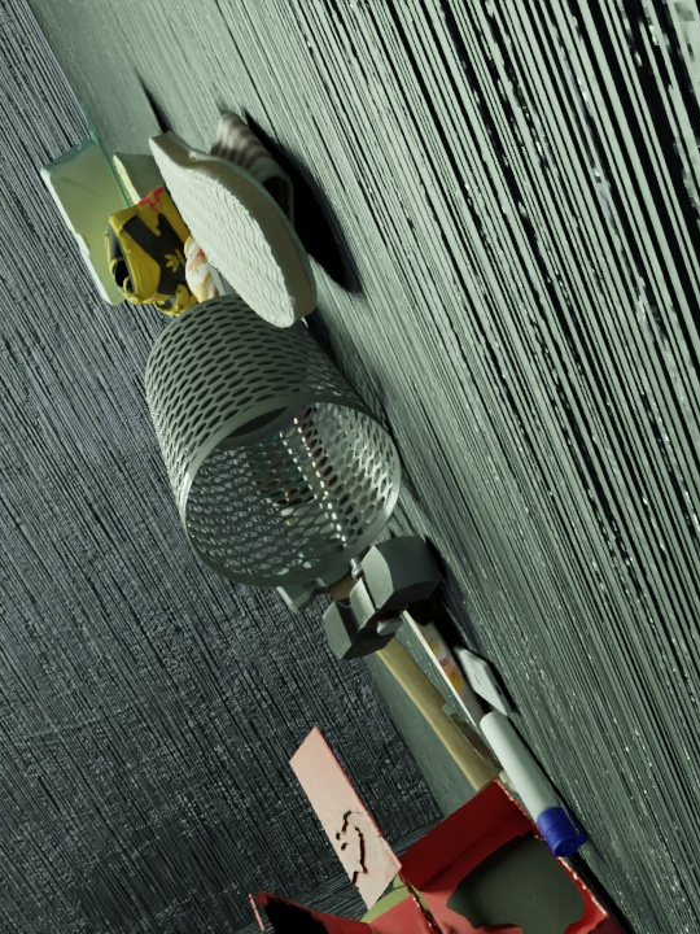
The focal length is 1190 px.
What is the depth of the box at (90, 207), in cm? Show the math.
Edges: (84, 110), (118, 305)
Actual span across the view: about 21.5 cm
Apparent span = sqrt((118 - 84)^2 + (305 - 110)^2) = 198 px
Distance from the camera = focal length * actual span / apparent span = 1190 * 21.5 / 198 = 129.2 cm
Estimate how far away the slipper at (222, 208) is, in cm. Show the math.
Edges: (219, 123), (313, 311)
Actual span across the view: about 13.6 cm
Apparent span = sqrt((313 - 219)^2 + (311 - 123)^2) = 210 px
Distance from the camera = focal length * actual span / apparent span = 1190 * 13.6 / 210 = 77.1 cm
